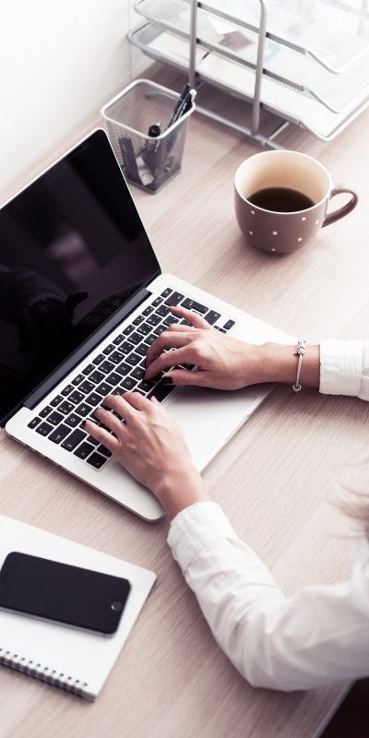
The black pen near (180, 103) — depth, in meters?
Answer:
1.39 meters.
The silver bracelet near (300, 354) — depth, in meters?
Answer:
1.25 meters.
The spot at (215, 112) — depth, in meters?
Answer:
1.52 meters.
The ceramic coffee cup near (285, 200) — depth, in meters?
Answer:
1.36 meters.
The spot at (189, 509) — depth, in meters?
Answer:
1.13 meters.
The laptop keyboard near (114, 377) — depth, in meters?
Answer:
1.24 meters.
